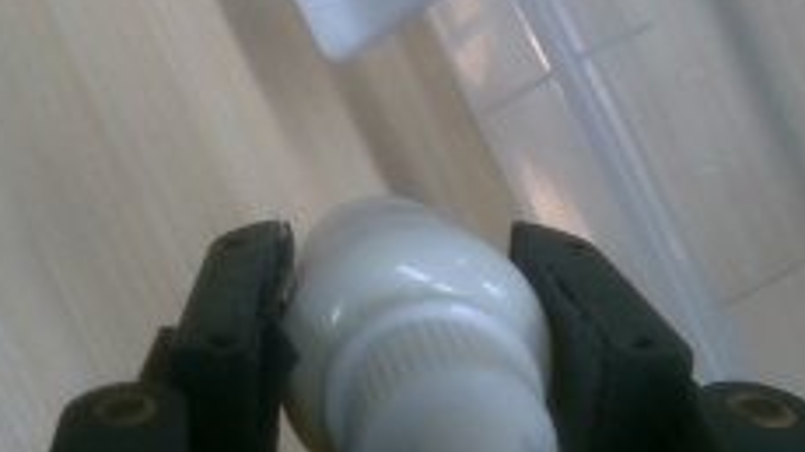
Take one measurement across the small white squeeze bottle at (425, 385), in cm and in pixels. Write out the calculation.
Physical span ≈ 2.8 cm
Endpoints: (287, 391), (546, 380)
Span in the image = √((546 − 287)² + (391 − 380)²) = 259 px
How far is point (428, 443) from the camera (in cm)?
6.7
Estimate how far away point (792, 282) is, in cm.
25.2
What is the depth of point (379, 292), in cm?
8.2
